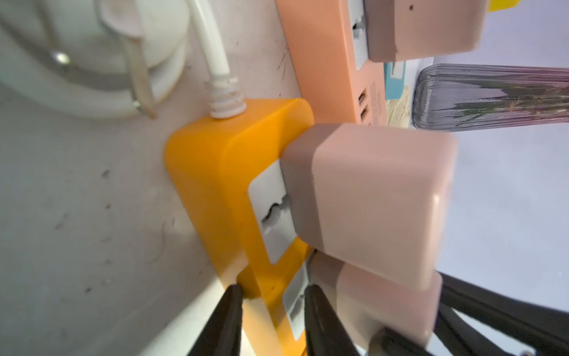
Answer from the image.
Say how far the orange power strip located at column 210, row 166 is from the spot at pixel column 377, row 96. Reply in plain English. The distance is about 0.123 m.
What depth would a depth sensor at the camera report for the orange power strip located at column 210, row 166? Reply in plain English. The depth is 0.061 m.
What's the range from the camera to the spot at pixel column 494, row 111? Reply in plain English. About 0.333 m from the camera.
